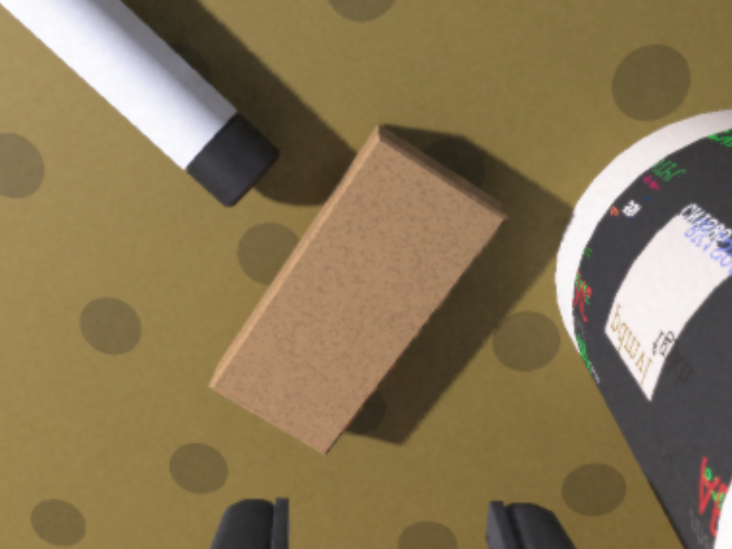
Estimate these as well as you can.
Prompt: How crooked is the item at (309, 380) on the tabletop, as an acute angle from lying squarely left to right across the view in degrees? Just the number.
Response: 57

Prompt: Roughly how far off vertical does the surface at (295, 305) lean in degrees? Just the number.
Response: 90

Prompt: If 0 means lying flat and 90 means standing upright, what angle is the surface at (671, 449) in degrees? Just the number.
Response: 90

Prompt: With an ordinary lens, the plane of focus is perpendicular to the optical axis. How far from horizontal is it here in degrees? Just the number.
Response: 22

